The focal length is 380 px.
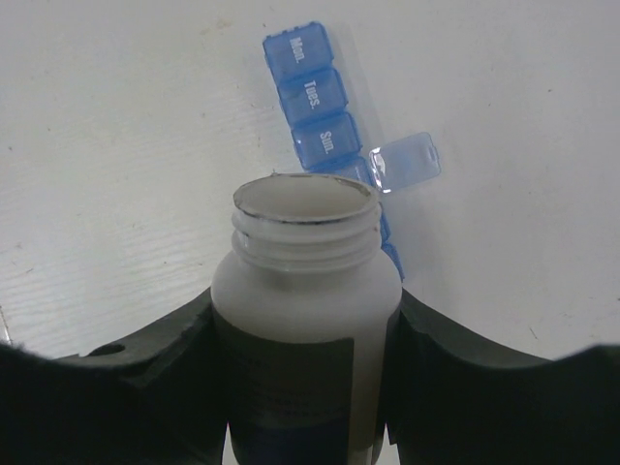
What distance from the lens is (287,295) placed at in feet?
0.268

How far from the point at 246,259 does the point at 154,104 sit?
0.210 m

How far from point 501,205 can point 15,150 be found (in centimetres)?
32.8

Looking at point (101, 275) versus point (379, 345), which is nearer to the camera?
point (379, 345)

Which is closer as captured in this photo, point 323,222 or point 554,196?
point 323,222

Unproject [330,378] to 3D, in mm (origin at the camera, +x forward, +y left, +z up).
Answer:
(85, -4, -32)

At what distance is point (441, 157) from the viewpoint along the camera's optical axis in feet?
0.821

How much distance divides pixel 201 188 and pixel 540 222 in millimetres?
228

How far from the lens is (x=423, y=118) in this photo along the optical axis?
0.250 m

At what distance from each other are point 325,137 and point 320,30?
6.5cm

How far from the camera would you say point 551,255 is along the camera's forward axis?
0.252 m

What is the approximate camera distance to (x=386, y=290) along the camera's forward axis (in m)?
0.088

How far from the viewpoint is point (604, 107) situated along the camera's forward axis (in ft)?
0.818

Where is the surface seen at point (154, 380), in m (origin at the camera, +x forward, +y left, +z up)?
(0.065, 0.027, -0.025)

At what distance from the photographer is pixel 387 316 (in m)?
0.088

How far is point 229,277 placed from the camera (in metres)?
0.091

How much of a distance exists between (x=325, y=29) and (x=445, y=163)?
0.374 ft

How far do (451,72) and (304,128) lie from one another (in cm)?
10.9

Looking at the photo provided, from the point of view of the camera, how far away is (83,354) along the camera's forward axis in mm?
254

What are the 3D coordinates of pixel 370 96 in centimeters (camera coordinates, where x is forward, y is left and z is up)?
(25.0, -3.9, 9.2)

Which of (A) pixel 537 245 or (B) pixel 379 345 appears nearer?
(B) pixel 379 345
